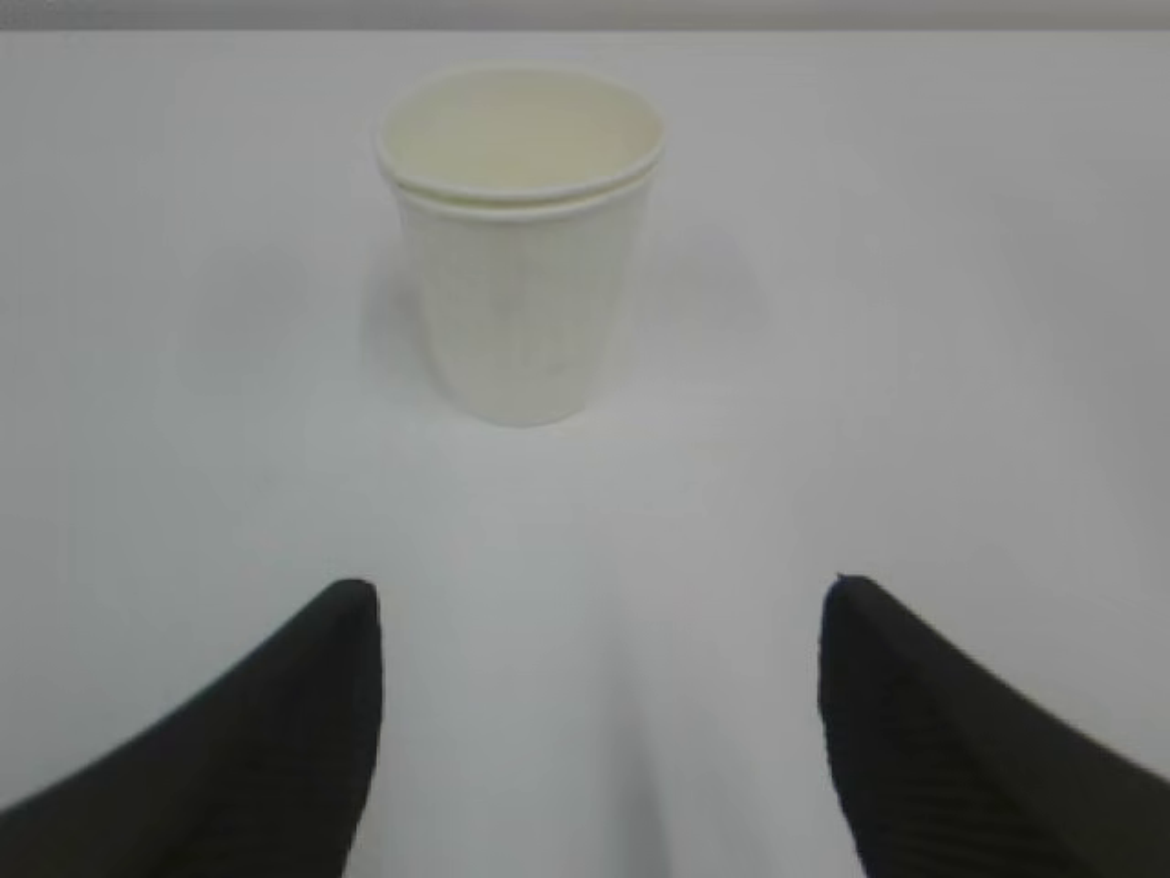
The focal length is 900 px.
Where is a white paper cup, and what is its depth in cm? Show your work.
Position in the image: (518, 169)
Edge pixels: (452, 390), (539, 67)
Size in pixels = sqrt((539 - 452)**2 + (390 - 67)**2) = 335 px
Physical size ~ 9.5 cm
Distance from the camera = focal length * physical size / size in pixels = 900 * 9.5 / 335 = 25.5 cm
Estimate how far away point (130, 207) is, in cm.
34.0
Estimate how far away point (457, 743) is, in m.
0.200
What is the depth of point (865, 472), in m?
0.263
